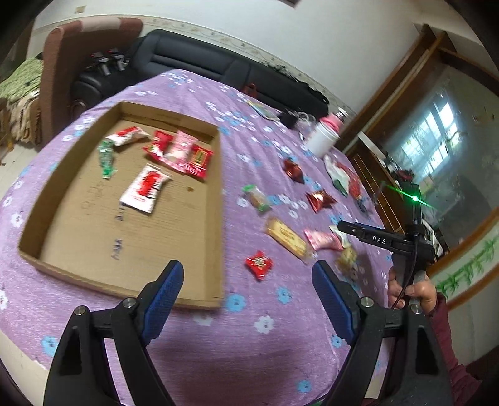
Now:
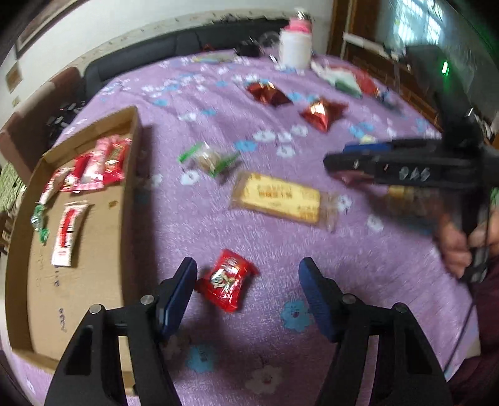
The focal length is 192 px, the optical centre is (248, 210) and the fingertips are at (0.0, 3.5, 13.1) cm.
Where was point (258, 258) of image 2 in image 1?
[272, 261]
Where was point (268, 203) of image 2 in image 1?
[283, 238]
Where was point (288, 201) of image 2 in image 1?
[292, 241]
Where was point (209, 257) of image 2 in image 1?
[249, 250]
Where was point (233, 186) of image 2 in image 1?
[266, 220]
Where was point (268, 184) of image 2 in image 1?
[284, 228]
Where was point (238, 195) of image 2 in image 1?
[271, 227]
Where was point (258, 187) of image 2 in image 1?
[280, 227]
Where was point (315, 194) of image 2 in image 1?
[304, 243]
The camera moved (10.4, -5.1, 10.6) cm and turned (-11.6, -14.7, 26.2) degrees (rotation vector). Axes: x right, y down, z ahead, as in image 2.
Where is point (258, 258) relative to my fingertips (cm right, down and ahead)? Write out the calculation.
Match in image 1: (272, 261)
Lens distortion: small
Corrected for the turn = (272, 261) rotated by (11.6, 14.7, -26.2) degrees = (335, 196)
Parallax in x = 335 - 258 = 77 px
Pixels from centre = 335 - 248 = 87 px
Depth = (focal length · move right - pixels from centre · move ahead) / parallax = (192 · 10.4 - 87 · 10.6) / 77 = (1996.8 - 922.2) / 77 = 1074.6 / 77 = 14.0 cm
Right of the camera = (x - centre x) · depth / focal length = (258 - 248) · 14.0 / 192 = 0.7 cm
Down from the camera = (y - centre y) · depth / focal length = (258 - 210) · 14.0 / 192 = 3.5 cm
From the fingertips = (right, down, depth) - fingertips = (0.7, 3.5, 14.0) - (0.0, 3.5, 13.1) = (0.7, 0.0, 0.9) cm
Between the fingers? maybe
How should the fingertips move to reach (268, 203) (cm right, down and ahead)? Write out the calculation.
Match in image 1: (283, 238)
Lens distortion: small
Corrected for the turn = (283, 238) rotated by (11.6, 14.7, -26.2) degrees = (337, 169)
Parallax in x = 337 - 268 = 69 px
Pixels from centre = 337 - 248 = 89 px
Depth = (focal length · move right - pixels from centre · move ahead) / parallax = (192 · 10.4 - 89 · 10.6) / 69 = (1996.8 - 943.4) / 69 = 1053.4 / 69 = 15.3 cm
Right of the camera = (x - centre x) · depth / focal length = (268 - 248) · 15.3 / 192 = 1.6 cm
Down from the camera = (y - centre y) · depth / focal length = (203 - 210) · 15.3 / 192 = -0.6 cm
From the fingertips = (right, down, depth) - fingertips = (1.6, -0.6, 15.3) - (0.0, 3.5, 13.1) = (1.6, -4.1, 2.2) cm
Between the fingers? no
